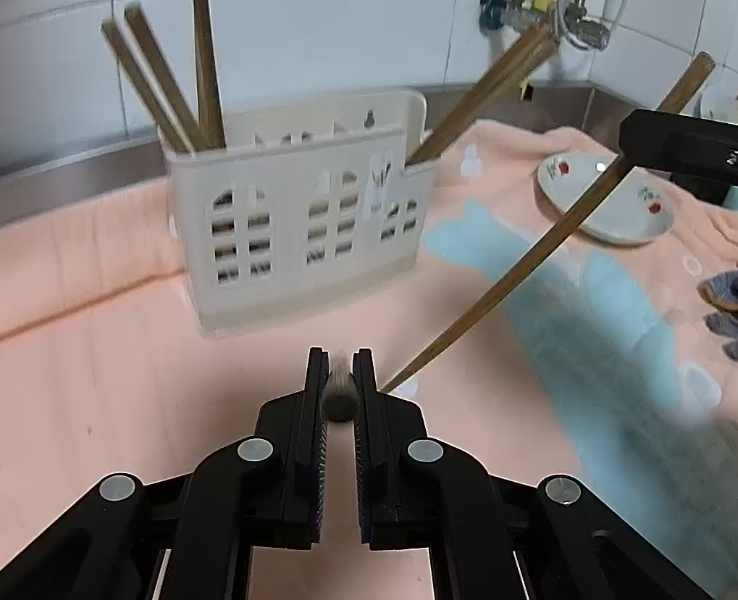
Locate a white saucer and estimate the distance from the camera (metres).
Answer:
(624, 214), 0.482 metres

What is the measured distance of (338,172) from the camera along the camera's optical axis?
26.5 cm

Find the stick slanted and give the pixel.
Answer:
[511, 274]

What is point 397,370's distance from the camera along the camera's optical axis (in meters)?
0.307

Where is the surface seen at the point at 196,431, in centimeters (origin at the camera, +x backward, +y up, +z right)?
(-25.2, -8.3, -10.4)

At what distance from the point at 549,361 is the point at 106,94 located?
395 mm

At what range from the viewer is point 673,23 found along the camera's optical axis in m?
0.425

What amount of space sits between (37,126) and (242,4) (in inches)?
7.30

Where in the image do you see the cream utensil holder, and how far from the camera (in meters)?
(301, 223), 0.279 meters

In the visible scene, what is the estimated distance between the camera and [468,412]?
28.7cm

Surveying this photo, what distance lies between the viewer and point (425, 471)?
7.9 cm

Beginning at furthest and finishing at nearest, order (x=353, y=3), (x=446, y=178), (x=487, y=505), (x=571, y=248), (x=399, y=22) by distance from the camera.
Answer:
(x=446, y=178) > (x=571, y=248) > (x=399, y=22) > (x=353, y=3) > (x=487, y=505)

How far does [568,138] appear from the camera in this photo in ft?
1.763

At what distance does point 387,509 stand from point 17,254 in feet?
1.077

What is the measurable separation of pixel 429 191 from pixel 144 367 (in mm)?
246

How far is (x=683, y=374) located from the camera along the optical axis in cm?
31.8

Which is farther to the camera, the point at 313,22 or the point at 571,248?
the point at 571,248

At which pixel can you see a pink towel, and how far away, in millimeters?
(48,346), 272 millimeters

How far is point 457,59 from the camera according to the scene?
1.416 feet

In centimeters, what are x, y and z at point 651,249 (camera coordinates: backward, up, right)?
(-44.2, 4.9, 32.9)

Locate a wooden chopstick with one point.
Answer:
[339,397]
